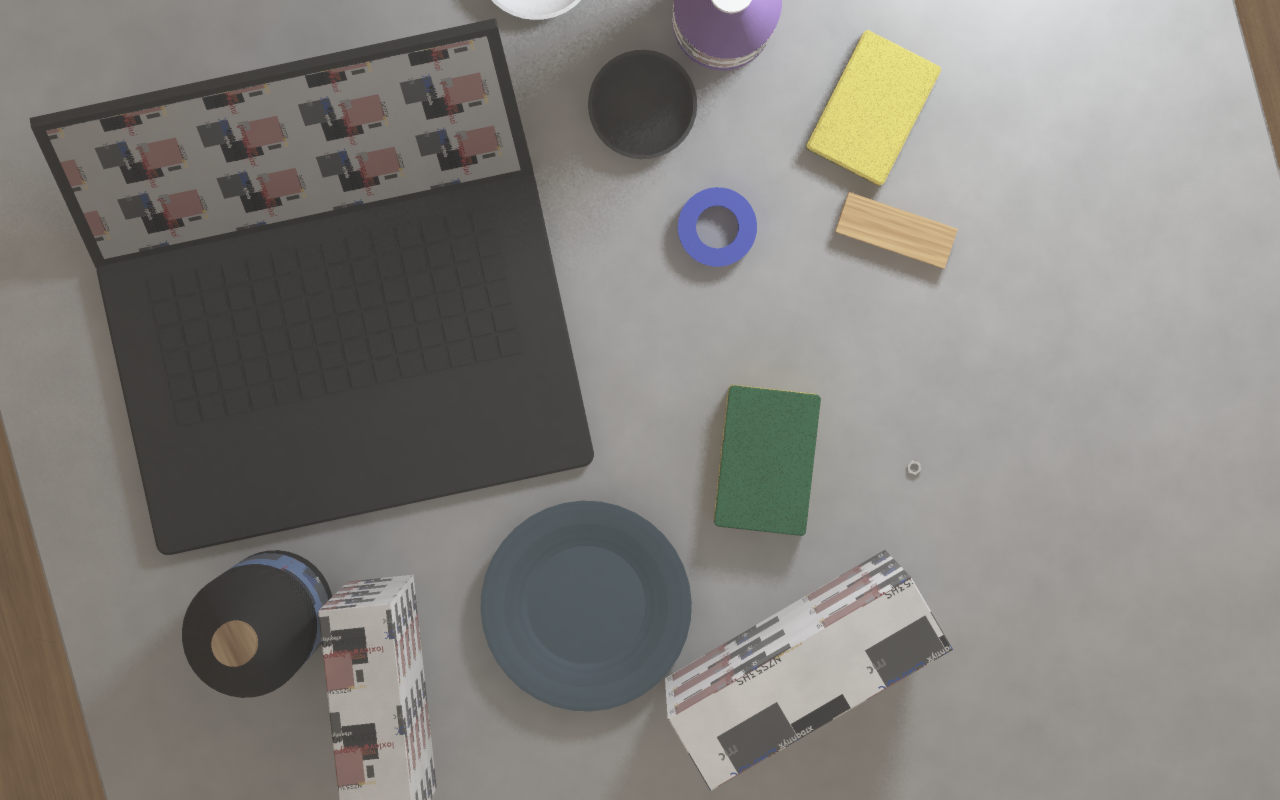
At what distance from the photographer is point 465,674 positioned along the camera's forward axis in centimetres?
302.9

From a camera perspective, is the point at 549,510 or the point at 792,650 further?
the point at 549,510

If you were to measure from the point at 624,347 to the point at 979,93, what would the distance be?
0.327m

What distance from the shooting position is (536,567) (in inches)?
118.97

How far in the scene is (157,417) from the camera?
9.882ft

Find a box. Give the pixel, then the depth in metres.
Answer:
(802, 668), 2.740 metres

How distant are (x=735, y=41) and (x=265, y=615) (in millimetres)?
515

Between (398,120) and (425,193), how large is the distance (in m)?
0.109

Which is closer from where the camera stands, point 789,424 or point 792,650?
point 792,650

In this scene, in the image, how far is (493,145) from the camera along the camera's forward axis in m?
2.961

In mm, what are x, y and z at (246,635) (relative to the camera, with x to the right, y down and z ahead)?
(-265, 159, 2717)

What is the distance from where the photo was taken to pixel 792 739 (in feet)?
8.994

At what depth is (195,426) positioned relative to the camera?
3012 mm

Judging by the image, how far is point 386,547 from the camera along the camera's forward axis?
119.16 inches

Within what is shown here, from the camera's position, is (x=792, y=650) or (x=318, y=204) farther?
(x=318, y=204)

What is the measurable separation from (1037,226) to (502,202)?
0.401m

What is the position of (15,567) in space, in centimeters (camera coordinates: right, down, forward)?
(-60.9, 16.3, 392.9)

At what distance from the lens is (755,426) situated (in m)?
2.993
